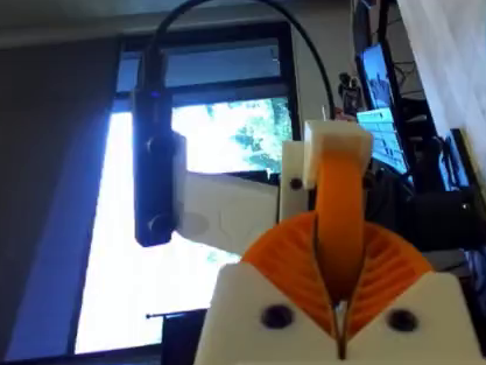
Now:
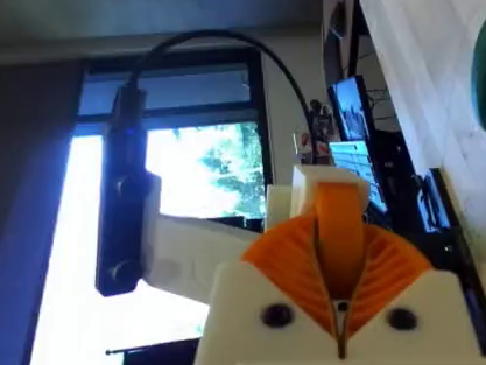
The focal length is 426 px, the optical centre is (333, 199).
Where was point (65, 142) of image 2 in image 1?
[105, 118]
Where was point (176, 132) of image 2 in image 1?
[209, 109]
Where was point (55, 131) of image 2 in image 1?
[95, 106]
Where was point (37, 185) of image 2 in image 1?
[80, 160]
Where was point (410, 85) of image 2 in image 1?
[434, 46]
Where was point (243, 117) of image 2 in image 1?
[273, 92]
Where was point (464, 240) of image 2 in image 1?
[482, 198]
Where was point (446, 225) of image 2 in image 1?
[465, 184]
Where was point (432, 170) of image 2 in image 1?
[453, 131]
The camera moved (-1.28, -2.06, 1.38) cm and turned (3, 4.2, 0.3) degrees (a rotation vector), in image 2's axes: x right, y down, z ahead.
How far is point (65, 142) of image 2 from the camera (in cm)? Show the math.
Same point in image 1: (105, 118)
Lens distortion: small
Corrected for the turn = (105, 118) rotated by (-3, -4.2, -0.3) degrees = (65, 139)
Parallax in y = 139 − 142 = -3 px, too small to triangulate
Depth ≈ 280.2 cm
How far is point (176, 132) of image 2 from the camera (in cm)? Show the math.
Same point in image 1: (209, 109)
Lens distortion: small
Corrected for the turn = (209, 109) rotated by (-3, -4.2, -0.3) degrees = (175, 131)
Parallax in x = 175 − 176 = -1 px, too small to triangulate
Depth ≈ 305.8 cm
